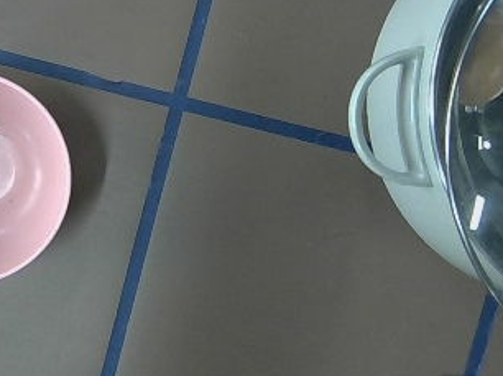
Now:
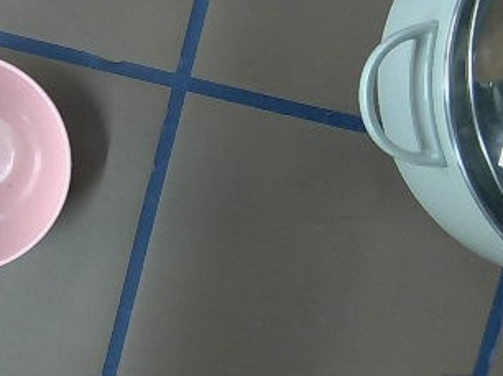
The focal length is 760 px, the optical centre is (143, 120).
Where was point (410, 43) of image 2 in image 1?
[397, 68]
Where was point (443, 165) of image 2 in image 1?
[428, 184]
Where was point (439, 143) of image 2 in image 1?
[425, 164]
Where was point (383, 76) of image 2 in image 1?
[372, 99]
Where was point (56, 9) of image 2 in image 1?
[58, 30]
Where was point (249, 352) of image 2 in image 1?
[241, 365]
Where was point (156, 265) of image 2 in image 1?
[152, 279]
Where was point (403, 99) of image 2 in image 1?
[391, 121]
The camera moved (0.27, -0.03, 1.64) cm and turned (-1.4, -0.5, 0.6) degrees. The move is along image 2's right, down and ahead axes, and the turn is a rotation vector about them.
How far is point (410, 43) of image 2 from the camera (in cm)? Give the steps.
Match in image 1: (397, 68)
Lens distortion: small
Without the rotation = (397, 68) rotated by (1.4, 0.5, -0.6) degrees = (404, 46)
Parallax in x = 404 - 410 = -6 px, too small to triangulate
Depth ≈ 39.1 cm
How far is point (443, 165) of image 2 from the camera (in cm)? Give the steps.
Match in image 1: (428, 184)
Lens distortion: small
Without the rotation = (428, 184) rotated by (1.4, 0.5, -0.6) degrees = (436, 162)
Parallax in x = 436 - 443 = -7 px, too small to triangulate
Depth ≈ 37.9 cm
